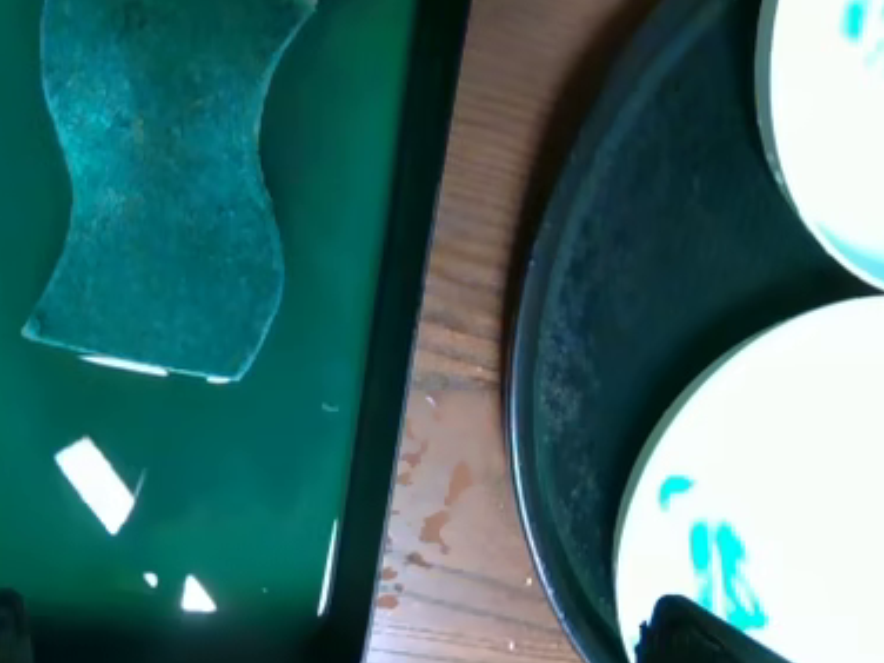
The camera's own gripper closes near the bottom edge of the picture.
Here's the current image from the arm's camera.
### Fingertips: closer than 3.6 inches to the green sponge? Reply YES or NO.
NO.

